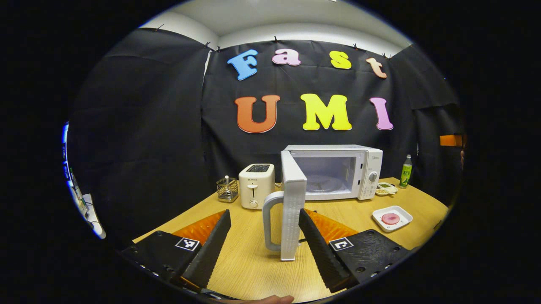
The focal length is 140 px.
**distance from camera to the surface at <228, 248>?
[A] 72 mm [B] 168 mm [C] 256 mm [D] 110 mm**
C

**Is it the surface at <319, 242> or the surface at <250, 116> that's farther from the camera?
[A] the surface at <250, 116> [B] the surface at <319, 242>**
A

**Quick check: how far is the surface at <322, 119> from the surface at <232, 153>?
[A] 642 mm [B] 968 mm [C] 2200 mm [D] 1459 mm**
A

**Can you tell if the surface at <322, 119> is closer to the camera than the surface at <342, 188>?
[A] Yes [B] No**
B

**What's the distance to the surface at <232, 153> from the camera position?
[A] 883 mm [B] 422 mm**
A

